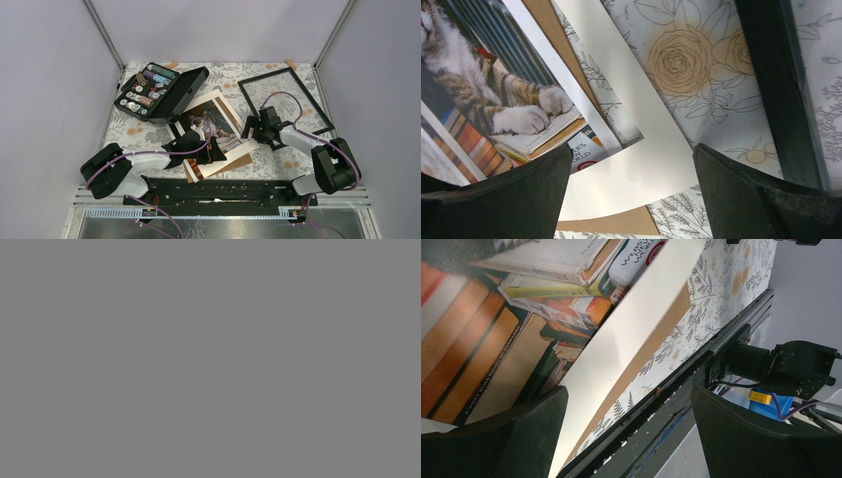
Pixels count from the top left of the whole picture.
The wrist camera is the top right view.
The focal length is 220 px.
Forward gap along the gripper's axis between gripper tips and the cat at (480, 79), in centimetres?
8.4 cm.
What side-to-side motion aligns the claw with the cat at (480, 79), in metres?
From here, 0.150 m to the left.
